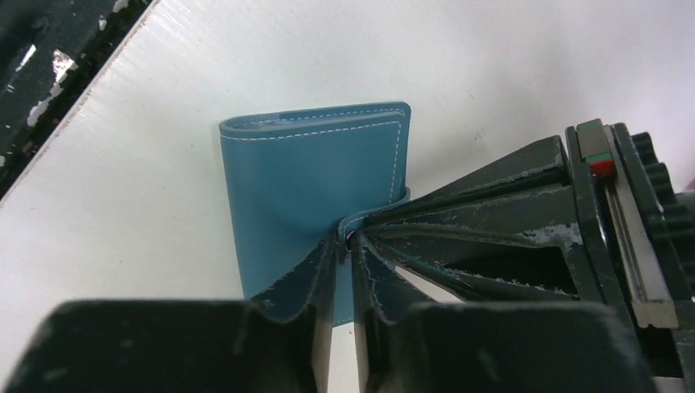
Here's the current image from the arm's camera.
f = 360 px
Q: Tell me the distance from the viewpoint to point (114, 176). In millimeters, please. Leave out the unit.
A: 120
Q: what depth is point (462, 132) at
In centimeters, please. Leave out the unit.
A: 18.0
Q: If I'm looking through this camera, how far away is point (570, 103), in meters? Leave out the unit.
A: 0.207
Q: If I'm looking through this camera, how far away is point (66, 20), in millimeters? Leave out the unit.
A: 98
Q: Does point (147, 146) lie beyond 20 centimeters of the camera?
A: No.
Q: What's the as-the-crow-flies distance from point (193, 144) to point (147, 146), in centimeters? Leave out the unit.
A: 1.5
